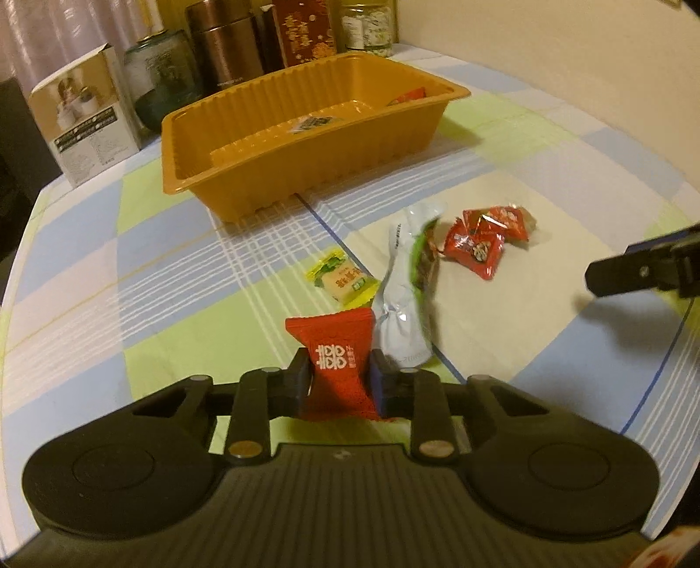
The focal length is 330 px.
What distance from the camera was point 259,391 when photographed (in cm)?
8.7

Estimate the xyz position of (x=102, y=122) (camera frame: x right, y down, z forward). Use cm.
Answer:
(-34.9, -22.4, 34.0)

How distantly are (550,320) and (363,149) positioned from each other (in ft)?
0.641

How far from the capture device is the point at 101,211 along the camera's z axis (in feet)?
1.021

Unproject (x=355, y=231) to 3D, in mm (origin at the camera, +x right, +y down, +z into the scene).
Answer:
(10, -33, 239)

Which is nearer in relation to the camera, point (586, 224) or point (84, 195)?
point (586, 224)

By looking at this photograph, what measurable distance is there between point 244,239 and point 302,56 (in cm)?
42.6

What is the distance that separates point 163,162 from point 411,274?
21.2 centimetres

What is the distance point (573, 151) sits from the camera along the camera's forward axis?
28.8cm

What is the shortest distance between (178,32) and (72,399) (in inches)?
19.76

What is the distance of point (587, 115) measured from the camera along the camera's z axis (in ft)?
1.165

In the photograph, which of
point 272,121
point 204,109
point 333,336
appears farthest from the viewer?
point 272,121

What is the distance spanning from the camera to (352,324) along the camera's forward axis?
0.514 ft

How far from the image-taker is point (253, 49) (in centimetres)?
42.9

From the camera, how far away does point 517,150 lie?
291 mm

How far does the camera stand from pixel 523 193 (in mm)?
247

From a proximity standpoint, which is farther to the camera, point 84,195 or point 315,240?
point 84,195

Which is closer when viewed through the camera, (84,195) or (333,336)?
(333,336)

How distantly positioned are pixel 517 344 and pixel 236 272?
0.628 ft

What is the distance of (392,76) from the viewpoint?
322mm

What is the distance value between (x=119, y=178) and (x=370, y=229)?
361 millimetres

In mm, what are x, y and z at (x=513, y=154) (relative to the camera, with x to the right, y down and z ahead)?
(177, -125, 286)

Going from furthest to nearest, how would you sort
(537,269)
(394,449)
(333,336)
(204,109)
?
(204,109) → (537,269) → (333,336) → (394,449)
